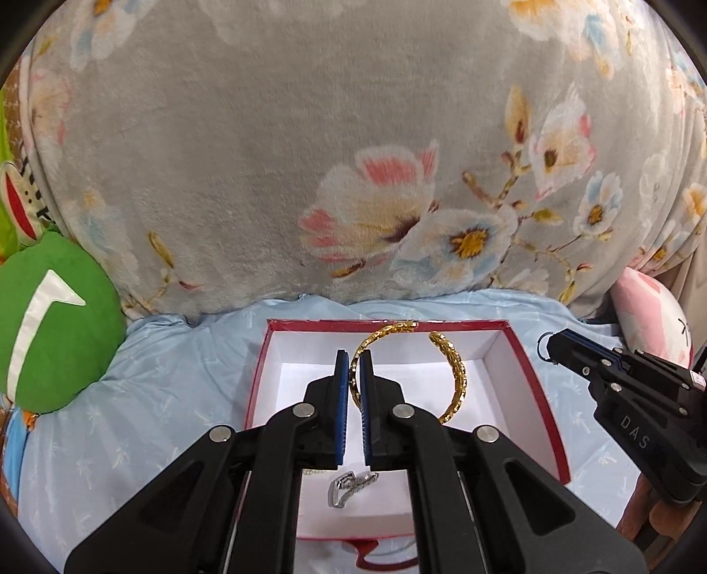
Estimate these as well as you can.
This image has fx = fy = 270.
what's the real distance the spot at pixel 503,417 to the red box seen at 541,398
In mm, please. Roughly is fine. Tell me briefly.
84 mm or so.
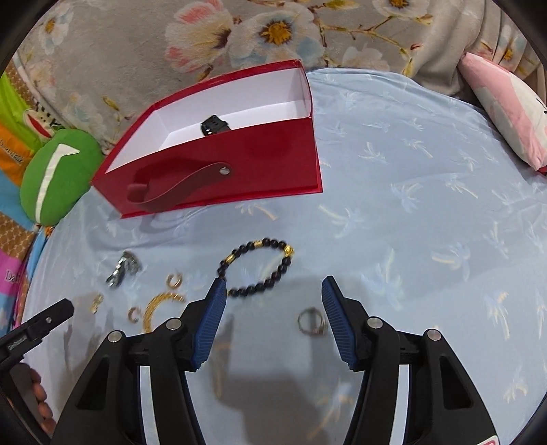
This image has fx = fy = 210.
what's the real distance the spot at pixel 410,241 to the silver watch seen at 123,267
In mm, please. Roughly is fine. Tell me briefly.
326 mm or so.
